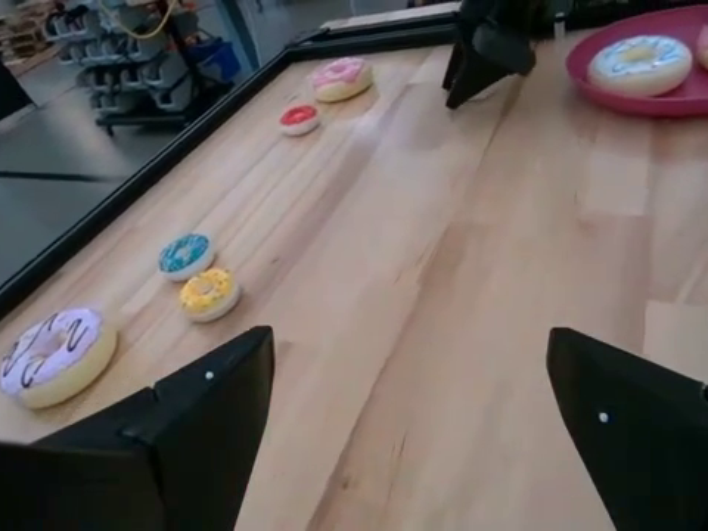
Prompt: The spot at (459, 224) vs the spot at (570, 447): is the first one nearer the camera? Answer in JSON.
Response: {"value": false}

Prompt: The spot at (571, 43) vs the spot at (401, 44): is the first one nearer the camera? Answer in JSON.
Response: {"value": true}

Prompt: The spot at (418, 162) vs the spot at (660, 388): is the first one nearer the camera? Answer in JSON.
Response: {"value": false}

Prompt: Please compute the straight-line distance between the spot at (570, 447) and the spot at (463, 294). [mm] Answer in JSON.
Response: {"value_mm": 117}

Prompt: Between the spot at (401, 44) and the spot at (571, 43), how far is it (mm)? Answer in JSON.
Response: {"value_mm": 237}

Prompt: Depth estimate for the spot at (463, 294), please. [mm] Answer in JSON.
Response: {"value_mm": 311}

